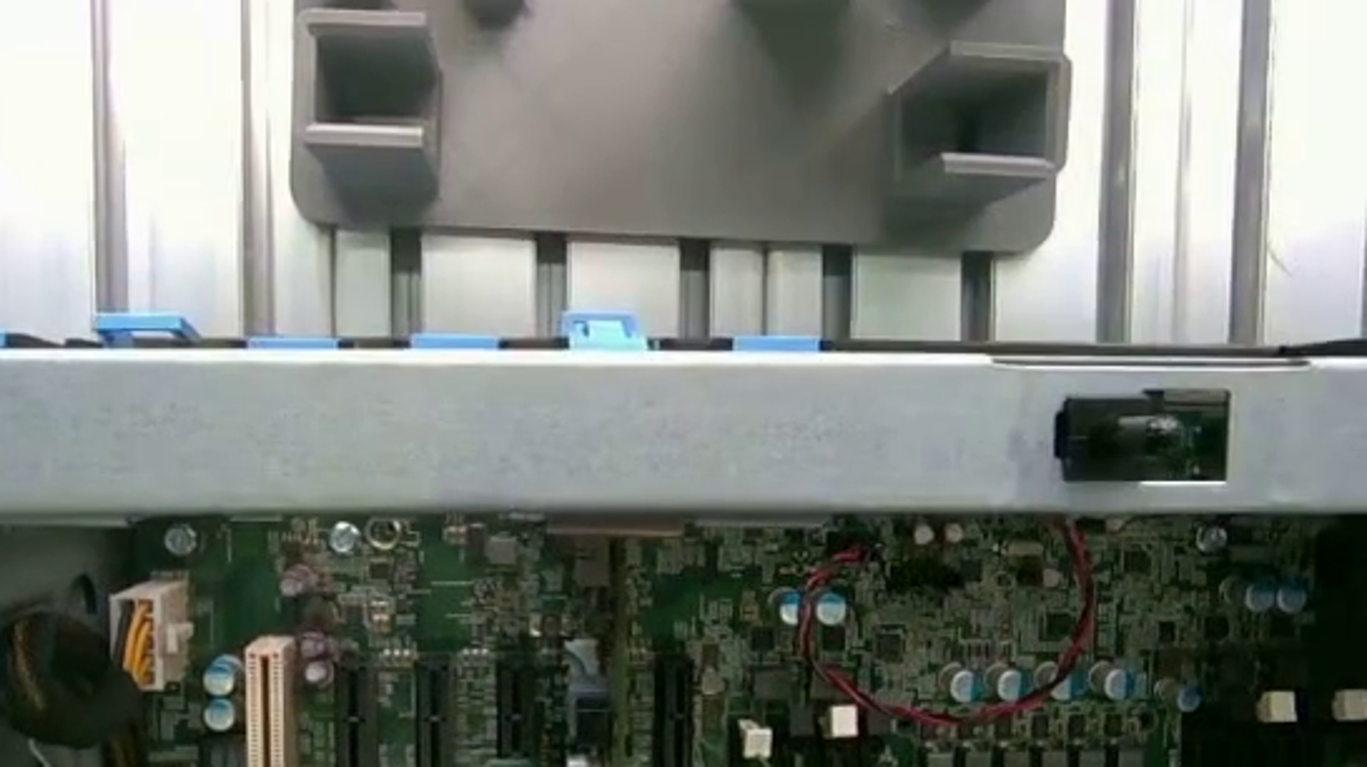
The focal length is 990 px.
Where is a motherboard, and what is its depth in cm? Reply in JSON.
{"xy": [934, 708], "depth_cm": 26.1}
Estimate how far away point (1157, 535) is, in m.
0.26
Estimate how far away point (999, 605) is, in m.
0.26
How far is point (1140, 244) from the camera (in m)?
0.28
